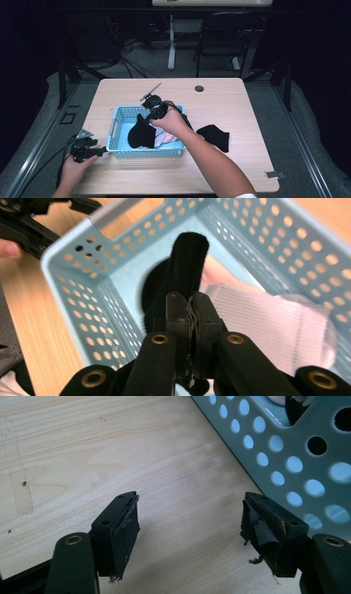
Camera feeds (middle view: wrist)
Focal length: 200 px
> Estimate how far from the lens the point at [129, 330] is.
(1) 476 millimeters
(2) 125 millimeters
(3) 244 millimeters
(3)
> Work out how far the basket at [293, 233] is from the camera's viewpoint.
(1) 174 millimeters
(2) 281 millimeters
(1)
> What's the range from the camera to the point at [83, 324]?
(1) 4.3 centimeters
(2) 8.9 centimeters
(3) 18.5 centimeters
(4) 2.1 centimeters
(3)
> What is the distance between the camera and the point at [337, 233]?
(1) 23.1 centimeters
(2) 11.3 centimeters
(1)
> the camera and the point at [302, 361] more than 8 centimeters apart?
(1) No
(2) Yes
(2)
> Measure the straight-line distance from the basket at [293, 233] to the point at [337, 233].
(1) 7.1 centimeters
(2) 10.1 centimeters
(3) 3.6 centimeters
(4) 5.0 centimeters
(2)
